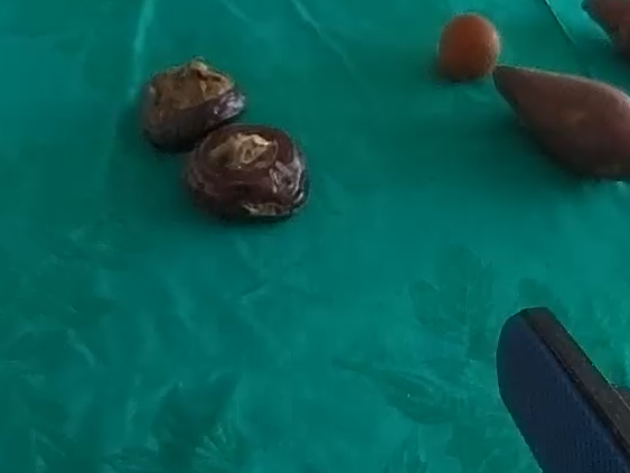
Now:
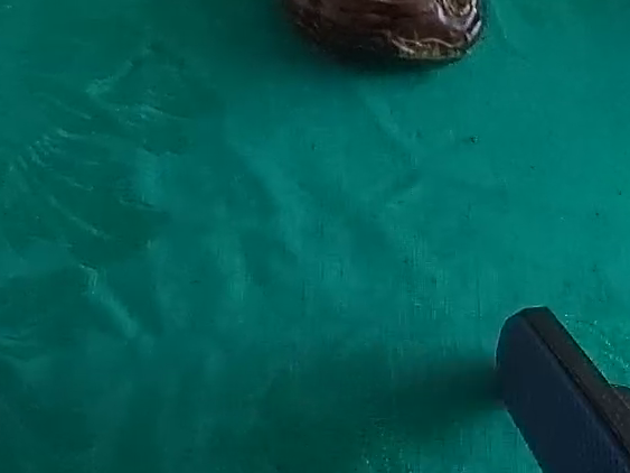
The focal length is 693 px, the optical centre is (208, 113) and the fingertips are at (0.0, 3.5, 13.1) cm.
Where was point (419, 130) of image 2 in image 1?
[265, 259]
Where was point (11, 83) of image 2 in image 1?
[23, 231]
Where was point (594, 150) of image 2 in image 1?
[383, 268]
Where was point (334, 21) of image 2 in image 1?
[210, 196]
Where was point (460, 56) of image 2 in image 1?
[291, 213]
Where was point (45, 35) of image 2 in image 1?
[43, 204]
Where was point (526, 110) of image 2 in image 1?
[337, 245]
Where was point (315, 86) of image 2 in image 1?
[202, 234]
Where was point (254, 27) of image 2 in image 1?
[168, 201]
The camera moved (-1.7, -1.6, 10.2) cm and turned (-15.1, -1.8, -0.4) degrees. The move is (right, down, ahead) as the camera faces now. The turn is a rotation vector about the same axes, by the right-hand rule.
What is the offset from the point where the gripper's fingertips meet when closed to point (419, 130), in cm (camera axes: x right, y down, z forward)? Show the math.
Match in image 1: (265, 259)
Lens distortion: small
With the camera's turn undone = (265, 259) rotated by (15.1, 1.8, 0.4) degrees = (285, 75)
Shift in x = 285 - 419 = -134 px
Pixels from centre = 285 - 208 = 77 px
Depth = (focal length * move right - pixels from centre * move ahead) / shift = (693 * (-1.7) - 77 * 10.2) / (-134) = (-1178.1 - 785.4) / (-134) = -1963.5 / (-134) = 14.7 cm
Right of the camera ≈ 4.6 cm
Down from the camera ≈ 0.4 cm
From the fingertips = (right, down, depth) - fingertips = (4.6, 0.4, 14.7) - (0.0, 3.5, 13.1) = (4.6, -3.1, 1.6) cm
Between the fingers? no
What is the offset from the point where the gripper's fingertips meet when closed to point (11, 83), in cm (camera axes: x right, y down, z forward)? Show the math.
Match in image 1: (23, 231)
Lens distortion: too large to triangulate
Depth ≈ 14.3 cm
Right of the camera = (x - centre x) * depth / focal length = (11 - 208) * 14.3 / 693 = -4.1 cm
Down from the camera = (y - centre y) * depth / focal length = (83 - 113) * 14.3 / 693 = -0.6 cm
From the fingertips = (right, down, depth) - fingertips = (-4.1, -0.6, 14.3) - (0.0, 3.5, 13.1) = (-4.1, -4.1, 1.2) cm
Between the fingers? no
